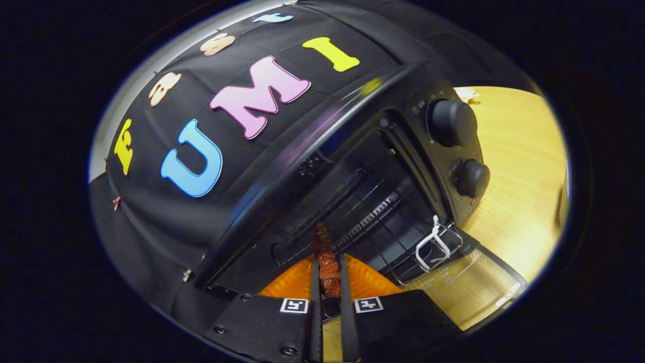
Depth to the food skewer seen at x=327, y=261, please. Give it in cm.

11.2 centimetres

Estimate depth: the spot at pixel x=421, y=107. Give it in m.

0.070 metres

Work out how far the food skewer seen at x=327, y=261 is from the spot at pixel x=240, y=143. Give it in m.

0.614 metres

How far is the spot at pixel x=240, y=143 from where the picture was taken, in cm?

55.6 centimetres

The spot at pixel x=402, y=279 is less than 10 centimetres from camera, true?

no

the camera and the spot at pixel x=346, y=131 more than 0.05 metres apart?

yes

